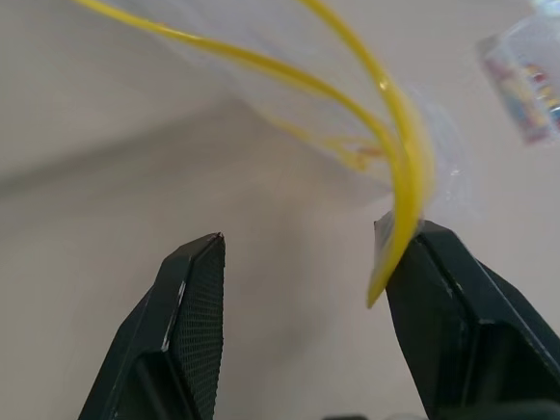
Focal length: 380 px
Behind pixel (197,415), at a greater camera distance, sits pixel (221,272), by 2.4 cm.
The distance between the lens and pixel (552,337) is 6.2 cm.
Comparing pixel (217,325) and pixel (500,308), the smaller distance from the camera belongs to pixel (500,308).
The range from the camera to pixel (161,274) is 7.5 cm.
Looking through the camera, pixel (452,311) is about 6.5 cm away.
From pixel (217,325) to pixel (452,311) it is 5.0 cm.
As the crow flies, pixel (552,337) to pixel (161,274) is 6.9 cm.
